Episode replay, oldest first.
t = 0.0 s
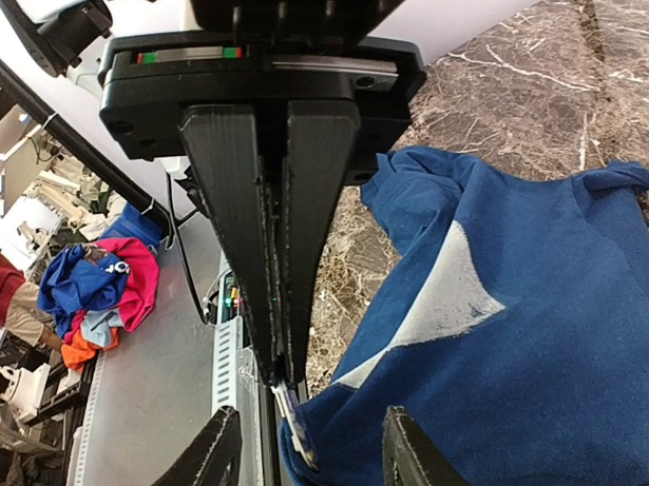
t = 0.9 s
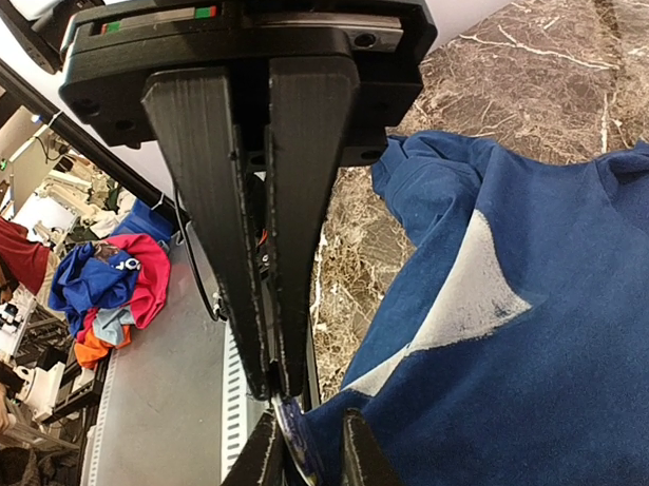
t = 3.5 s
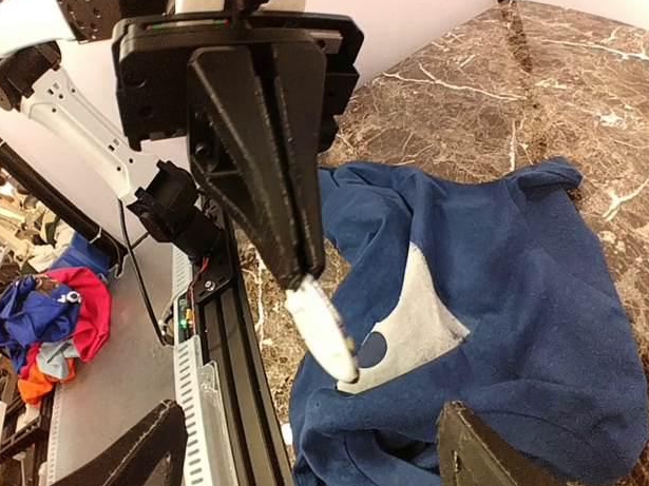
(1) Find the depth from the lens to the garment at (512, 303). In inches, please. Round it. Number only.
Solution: 9
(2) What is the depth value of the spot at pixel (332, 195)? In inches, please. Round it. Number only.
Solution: 14
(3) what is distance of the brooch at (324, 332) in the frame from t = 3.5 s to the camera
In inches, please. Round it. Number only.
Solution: 4
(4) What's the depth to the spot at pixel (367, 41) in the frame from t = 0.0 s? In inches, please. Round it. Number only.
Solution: 4
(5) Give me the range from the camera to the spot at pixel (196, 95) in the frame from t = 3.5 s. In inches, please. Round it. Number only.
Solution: 4
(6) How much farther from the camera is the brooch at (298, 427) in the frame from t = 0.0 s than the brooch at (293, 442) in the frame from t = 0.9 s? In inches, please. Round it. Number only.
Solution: 1
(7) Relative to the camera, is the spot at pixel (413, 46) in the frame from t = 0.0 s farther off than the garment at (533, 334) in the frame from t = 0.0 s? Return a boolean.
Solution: False
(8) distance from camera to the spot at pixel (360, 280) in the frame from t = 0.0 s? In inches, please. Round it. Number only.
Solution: 14
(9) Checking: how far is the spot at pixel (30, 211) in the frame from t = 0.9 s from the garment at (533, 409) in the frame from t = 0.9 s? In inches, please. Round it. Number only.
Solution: 155
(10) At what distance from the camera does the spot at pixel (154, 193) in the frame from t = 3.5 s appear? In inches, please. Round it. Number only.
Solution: 16
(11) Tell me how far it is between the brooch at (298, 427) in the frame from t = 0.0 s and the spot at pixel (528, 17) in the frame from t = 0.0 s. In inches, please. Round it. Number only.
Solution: 26
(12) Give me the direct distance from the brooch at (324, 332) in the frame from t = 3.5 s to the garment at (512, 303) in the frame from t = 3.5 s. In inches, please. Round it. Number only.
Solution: 7
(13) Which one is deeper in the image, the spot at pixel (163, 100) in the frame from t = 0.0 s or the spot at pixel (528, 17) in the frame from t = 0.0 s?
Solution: spot at pixel (528, 17) in the frame from t = 0.0 s
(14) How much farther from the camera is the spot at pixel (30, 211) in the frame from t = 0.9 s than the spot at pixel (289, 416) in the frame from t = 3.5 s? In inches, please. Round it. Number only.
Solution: 95
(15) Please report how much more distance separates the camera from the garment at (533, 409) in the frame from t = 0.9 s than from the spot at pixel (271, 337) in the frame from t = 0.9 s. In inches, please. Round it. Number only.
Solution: 2
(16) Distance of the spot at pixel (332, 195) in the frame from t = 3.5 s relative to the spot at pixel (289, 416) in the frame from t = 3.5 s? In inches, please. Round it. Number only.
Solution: 9
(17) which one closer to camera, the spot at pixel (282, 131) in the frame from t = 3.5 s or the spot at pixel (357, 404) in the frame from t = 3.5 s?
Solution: spot at pixel (282, 131) in the frame from t = 3.5 s
